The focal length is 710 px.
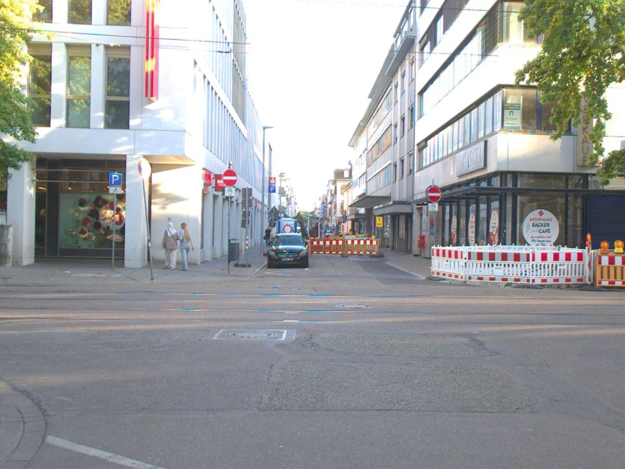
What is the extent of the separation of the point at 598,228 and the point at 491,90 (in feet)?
21.1

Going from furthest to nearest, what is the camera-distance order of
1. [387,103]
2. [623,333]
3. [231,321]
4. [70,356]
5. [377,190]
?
[377,190]
[387,103]
[231,321]
[623,333]
[70,356]

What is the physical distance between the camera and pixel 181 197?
28839 millimetres

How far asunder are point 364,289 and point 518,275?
6958mm

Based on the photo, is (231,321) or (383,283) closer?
(231,321)

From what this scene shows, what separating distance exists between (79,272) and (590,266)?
1669 centimetres

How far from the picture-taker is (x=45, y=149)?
25.3 meters

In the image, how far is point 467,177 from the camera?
3052 cm

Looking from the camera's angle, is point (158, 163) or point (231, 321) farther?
point (158, 163)

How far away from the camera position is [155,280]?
2176 centimetres

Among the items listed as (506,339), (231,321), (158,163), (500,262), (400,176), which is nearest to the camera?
(506,339)

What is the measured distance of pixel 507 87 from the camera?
25939mm

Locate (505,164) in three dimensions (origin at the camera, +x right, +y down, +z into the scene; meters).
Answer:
(7.10, -2.45, 25.81)

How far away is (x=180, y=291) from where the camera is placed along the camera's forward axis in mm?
18929

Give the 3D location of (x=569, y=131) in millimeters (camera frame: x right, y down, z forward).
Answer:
(9610, -3665, 26037)

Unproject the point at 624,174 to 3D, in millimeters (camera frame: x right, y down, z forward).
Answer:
(9873, -1821, 21954)

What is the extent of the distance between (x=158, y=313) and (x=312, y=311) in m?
2.94

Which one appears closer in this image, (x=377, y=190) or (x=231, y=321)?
(x=231, y=321)

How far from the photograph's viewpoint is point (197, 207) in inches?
1136

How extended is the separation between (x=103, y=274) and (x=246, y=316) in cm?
1231

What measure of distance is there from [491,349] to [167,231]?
2108cm

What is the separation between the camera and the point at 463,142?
32.2 metres

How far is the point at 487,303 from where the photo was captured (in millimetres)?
15961
